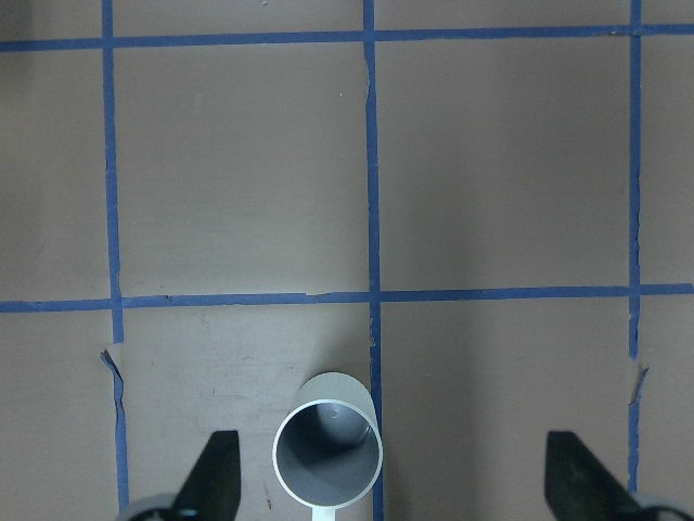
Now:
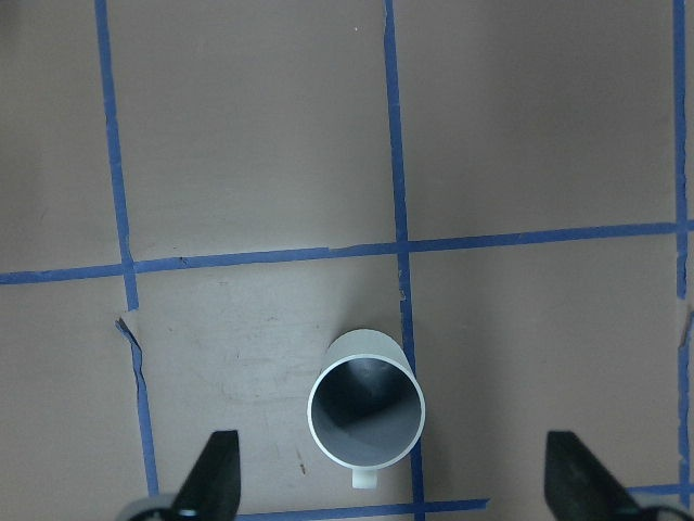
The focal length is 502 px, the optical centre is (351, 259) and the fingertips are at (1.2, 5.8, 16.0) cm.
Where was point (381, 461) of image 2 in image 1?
[339, 502]
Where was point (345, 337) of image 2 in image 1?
[316, 378]
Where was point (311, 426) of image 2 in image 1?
[275, 463]
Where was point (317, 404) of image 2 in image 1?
[283, 442]
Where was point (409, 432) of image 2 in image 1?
[366, 475]
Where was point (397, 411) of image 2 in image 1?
[358, 455]
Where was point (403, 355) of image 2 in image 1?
[370, 399]
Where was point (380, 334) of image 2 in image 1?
[349, 378]
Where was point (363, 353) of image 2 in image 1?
[329, 397]
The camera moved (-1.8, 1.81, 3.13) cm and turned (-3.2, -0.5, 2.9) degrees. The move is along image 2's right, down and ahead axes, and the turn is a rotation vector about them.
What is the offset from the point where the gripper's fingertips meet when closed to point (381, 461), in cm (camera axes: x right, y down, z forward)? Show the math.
Same point in image 1: (339, 502)
Lens distortion: small
Corrected for the turn = (339, 502) rotated by (3.2, 0.5, -2.9) degrees = (355, 468)
Parallax in x = 355 − 381 = -26 px
Pixels from centre = 355 − 351 = 4 px
Depth = (focal length × move right − pixels from centre × move ahead) ÷ parallax = (502 × (-1.8) − 4 × 3.13) ÷ (-26) = (-903.6 − 12.52) ÷ (-26) = -916.12 ÷ (-26) = 35.2 cm
Right of the camera = (x − centre x) × depth ÷ focal length = (381 − 351) × 35.2 ÷ 502 = 2.1 cm
Down from the camera = (y − centre y) × depth ÷ focal length = (461 − 259) × 35.2 ÷ 502 = 14.2 cm
From the fingertips = (right, down, depth) − fingertips = (2.1, 14.2, 35.2) − (1.2, 5.8, 16.0) = (0.9, 8.4, 19.2) cm
Between the fingers? no
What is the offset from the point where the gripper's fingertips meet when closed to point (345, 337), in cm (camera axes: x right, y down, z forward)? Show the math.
Same point in image 1: (316, 378)
Lens distortion: small
Corrected for the turn = (316, 378) rotated by (3.2, 0.5, -2.9) degrees = (326, 350)
Parallax in x = 326 − 345 = -19 px
Pixels from centre = 326 − 351 = -25 px
Depth = (focal length × move right − pixels from centre × move ahead) ÷ parallax = (502 × (-1.8) − (-25) × 3.13) ÷ (-19) = (-903.6 − (-78.25)) ÷ (-19) = -825.35 ÷ (-19) = 43.4 cm
Right of the camera = (x − centre x) × depth ÷ focal length = (345 − 351) × 43.4 ÷ 502 = -0.5 cm
Down from the camera = (y − centre y) × depth ÷ focal length = (337 − 259) × 43.4 ÷ 502 = 6.7 cm
From the fingertips = (right, down, depth) − fingertips = (-0.5, 6.7, 43.4) − (1.2, 5.8, 16.0) = (-1.7, 0.9, 27.4) cm
Between the fingers? no
